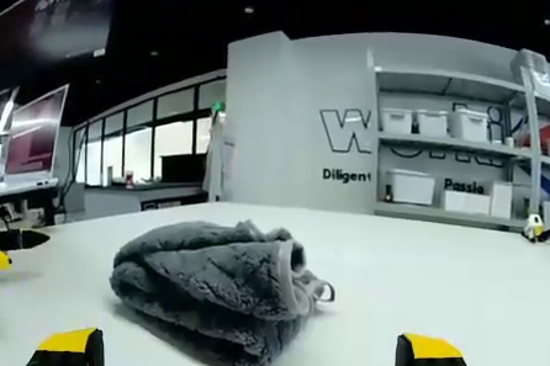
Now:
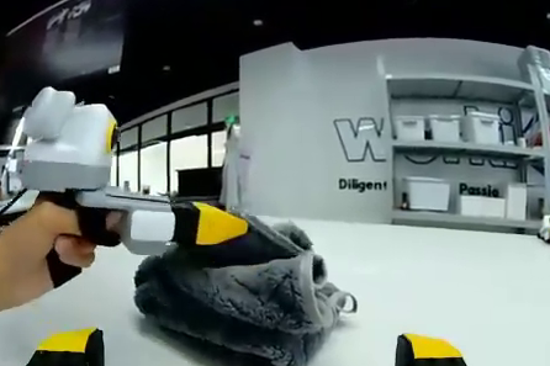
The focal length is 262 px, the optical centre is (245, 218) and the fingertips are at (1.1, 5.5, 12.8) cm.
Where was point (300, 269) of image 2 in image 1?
[278, 254]
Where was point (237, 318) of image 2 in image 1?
[212, 302]
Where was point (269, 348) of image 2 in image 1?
[242, 333]
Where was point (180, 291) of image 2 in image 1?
[157, 274]
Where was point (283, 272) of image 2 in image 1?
[260, 256]
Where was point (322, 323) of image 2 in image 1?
[298, 311]
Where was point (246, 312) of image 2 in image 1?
[221, 295]
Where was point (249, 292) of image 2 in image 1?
[226, 275]
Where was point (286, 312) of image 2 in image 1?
[262, 297]
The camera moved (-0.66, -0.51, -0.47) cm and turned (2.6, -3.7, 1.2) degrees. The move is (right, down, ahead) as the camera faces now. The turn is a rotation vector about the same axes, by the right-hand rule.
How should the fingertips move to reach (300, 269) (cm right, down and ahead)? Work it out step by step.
In image 1: (278, 254)
Lens distortion: small
With the camera's turn undone = (278, 254) rotated by (-2.6, 3.7, -1.2) degrees = (297, 266)
Parallax in x = 297 − 300 = -3 px, too small to triangulate
Depth by eye ≈ 16.9 cm
Right of the camera ≈ 3.7 cm
Down from the camera ≈ 3.4 cm
From the fingertips = (right, down, depth) − fingertips = (3.7, 3.4, 16.9) − (1.1, 5.5, 12.8) = (2.6, -2.1, 4.1) cm
Between the fingers? no
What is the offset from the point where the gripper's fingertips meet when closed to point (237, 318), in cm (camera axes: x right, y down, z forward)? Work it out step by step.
In image 1: (212, 302)
Lens distortion: small
With the camera's turn undone = (212, 302) rotated by (-2.6, 3.7, -1.2) degrees = (231, 315)
Parallax in x = 231 − 237 = -6 px, too small to triangulate
Depth by eye ≈ 18.3 cm
Right of the camera ≈ -0.6 cm
Down from the camera ≈ 7.4 cm
From the fingertips = (right, down, depth) − fingertips = (-0.6, 7.4, 18.3) − (1.1, 5.5, 12.8) = (-1.7, 1.9, 5.5) cm
Between the fingers? no
